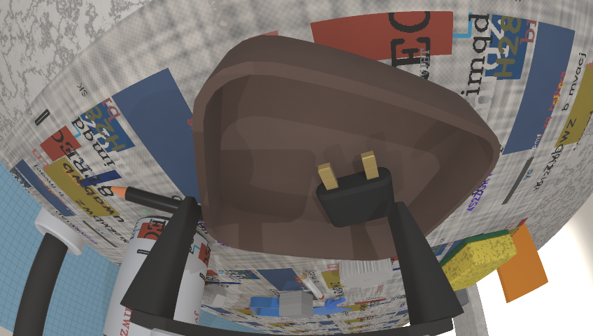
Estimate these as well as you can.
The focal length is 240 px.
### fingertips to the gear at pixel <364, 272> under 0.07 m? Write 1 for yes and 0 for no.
0

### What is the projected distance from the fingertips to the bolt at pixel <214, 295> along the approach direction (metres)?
0.012 m

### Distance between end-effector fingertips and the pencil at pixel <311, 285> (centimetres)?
19.1 cm

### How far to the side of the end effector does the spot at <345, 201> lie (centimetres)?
right by 2.7 cm

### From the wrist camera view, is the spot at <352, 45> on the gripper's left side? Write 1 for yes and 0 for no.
0

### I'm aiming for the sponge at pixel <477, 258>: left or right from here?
right

